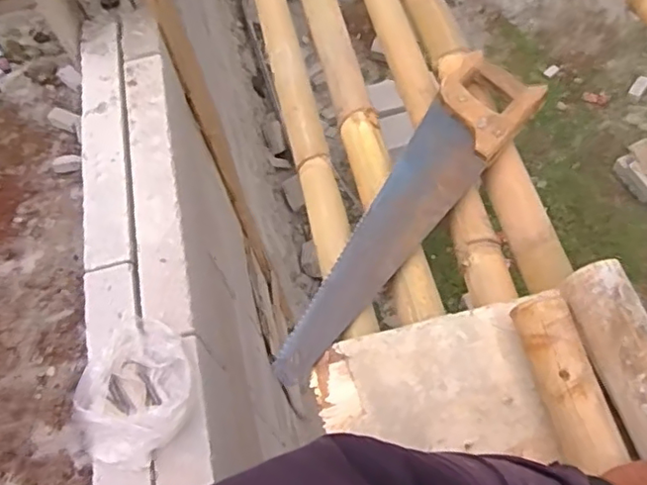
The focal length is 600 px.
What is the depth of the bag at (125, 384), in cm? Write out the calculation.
Endpoints: (132, 317), (132, 469)
Physical span ≈ 20.0 cm
Span in the image = 469 - 317 = 152 px
Depth = focal length * physical span / span in the image = 600 * 20.0 / 152 = 78.9 cm
